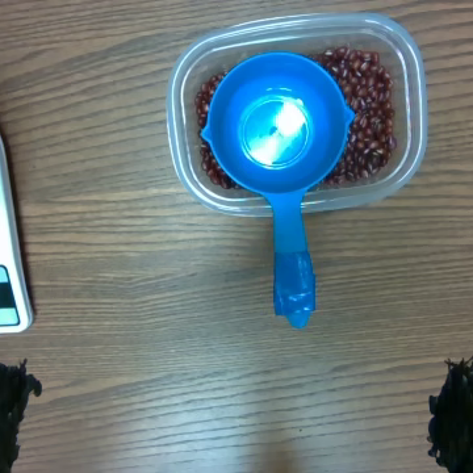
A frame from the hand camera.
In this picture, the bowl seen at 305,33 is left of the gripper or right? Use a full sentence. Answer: To center on the bowl seen at 305,33, the arm must translate right.
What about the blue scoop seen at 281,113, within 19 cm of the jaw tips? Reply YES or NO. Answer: NO
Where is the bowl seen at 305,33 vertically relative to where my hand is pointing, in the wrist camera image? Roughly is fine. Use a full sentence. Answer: Aligning the fingers with the bowl seen at 305,33, as seen in the wrist camera, takes a vertical move of 8 cm up.
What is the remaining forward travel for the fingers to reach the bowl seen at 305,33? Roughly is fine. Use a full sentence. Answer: Counting only the direction the gripper points, the bowl seen at 305,33 is ahead of the jaw tips by 22 cm.
